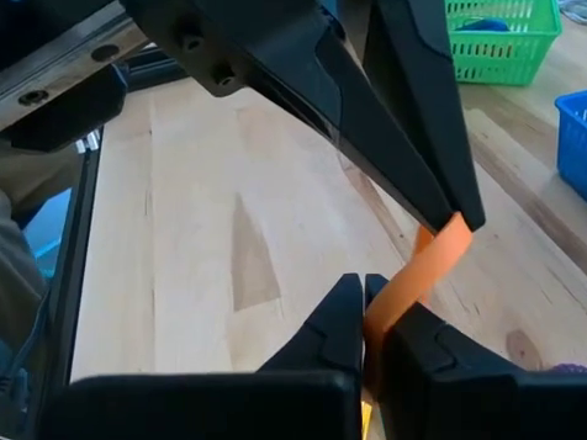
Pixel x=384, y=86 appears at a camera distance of 9.2 cm.
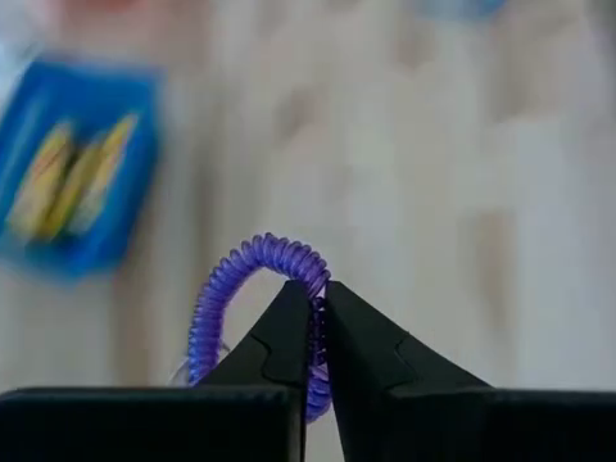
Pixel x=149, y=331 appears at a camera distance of 30.1 cm.
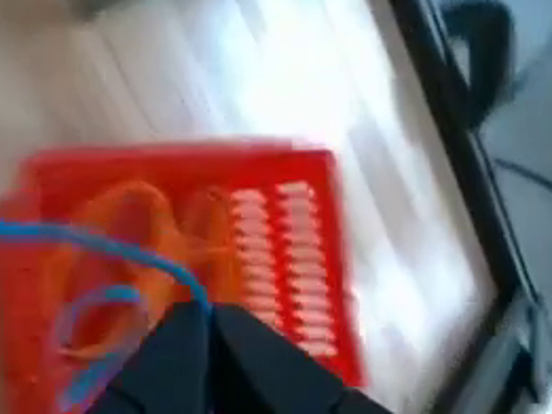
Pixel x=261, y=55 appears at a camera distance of 37.3 cm.
